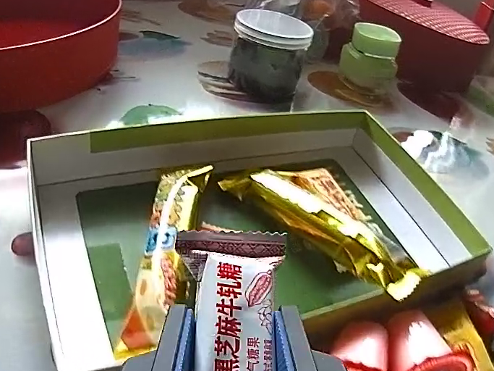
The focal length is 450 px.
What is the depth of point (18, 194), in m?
0.252
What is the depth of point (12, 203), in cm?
24.6
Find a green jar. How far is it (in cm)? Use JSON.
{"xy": [369, 53], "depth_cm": 40.9}
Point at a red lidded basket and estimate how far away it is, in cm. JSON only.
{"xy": [427, 24], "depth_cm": 44.9}
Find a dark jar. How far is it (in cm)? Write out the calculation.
Position in the image: (268, 53)
Opposite edges: (231, 50), (303, 64)
Apparent size = sqrt((303 - 231)^2 + (64 - 50)^2) = 73 px
Physical size ≈ 6.5 cm
Depth = focal length * physical size / apparent size = 450 * 6.5 / 73 = 40.1 cm
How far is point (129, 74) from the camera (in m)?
0.379
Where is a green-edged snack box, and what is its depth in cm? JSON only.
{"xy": [58, 271], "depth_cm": 21.7}
